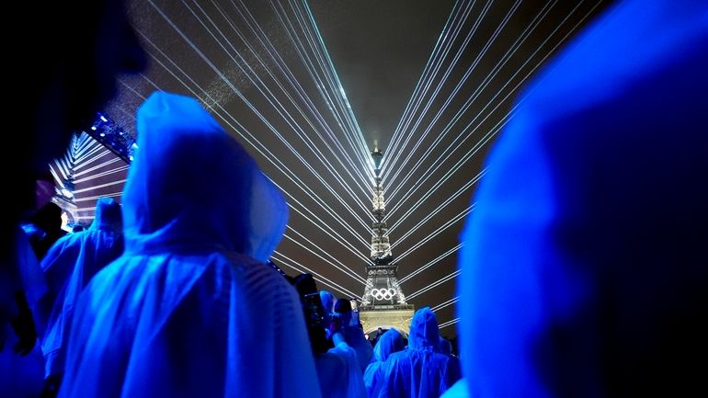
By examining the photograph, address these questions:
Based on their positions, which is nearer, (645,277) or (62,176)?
(645,277)

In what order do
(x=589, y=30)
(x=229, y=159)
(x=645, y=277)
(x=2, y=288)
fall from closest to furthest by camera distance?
(x=645, y=277), (x=589, y=30), (x=2, y=288), (x=229, y=159)

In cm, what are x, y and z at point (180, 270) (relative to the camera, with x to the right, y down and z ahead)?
(-78, 32, 234)

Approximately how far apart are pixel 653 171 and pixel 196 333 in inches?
79.7

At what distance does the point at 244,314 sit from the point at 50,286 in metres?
4.04

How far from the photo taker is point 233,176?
2514 mm

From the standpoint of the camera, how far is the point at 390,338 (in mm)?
9586

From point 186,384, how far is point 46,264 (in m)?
3.93

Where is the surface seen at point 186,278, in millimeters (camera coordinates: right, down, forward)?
(-749, 357, 2318)

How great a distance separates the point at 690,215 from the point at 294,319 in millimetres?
2007

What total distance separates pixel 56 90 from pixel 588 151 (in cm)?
127

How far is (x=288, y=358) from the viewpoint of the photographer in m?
2.35

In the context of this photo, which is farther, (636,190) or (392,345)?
(392,345)

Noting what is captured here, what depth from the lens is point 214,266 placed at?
2.34 metres

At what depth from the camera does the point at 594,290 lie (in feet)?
2.27

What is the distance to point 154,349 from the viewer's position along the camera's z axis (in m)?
2.16

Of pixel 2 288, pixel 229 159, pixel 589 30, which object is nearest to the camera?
pixel 589 30

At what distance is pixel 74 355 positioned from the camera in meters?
2.33

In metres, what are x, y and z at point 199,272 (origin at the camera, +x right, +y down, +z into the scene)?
(-0.69, 0.33, 2.32)

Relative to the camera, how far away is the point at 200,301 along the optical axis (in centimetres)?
230

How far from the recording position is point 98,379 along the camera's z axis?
2.18 meters

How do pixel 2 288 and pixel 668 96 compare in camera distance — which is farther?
pixel 2 288

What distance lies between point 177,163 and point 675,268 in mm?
2167
